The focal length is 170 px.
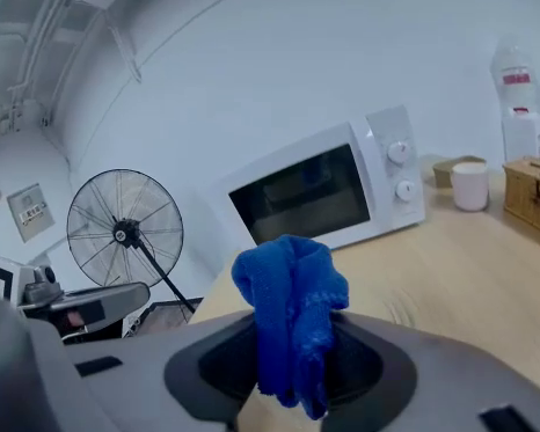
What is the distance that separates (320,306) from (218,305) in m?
0.41

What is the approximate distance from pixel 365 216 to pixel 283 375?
13.50 inches

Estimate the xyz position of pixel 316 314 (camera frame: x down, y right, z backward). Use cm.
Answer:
(4.9, 2.3, -7.8)

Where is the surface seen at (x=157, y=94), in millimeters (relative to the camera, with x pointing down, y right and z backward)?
(-935, -886, -1116)

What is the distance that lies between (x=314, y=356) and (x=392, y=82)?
127.6 cm

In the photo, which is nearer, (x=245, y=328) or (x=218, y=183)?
(x=245, y=328)

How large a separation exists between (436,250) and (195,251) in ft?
5.47

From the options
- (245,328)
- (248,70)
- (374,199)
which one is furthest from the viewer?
(248,70)

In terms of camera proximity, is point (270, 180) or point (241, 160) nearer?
point (270, 180)

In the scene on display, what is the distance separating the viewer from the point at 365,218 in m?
0.34

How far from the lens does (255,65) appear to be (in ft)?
2.97

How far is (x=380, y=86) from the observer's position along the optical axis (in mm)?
771

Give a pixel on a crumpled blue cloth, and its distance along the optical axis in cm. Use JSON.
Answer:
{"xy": [290, 283], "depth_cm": 9.1}

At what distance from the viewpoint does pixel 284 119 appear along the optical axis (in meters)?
0.98

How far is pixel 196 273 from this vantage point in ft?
5.43

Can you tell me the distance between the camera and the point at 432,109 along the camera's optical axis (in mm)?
712

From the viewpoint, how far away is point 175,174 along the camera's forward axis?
1.31 m

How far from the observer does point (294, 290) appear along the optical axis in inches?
3.59
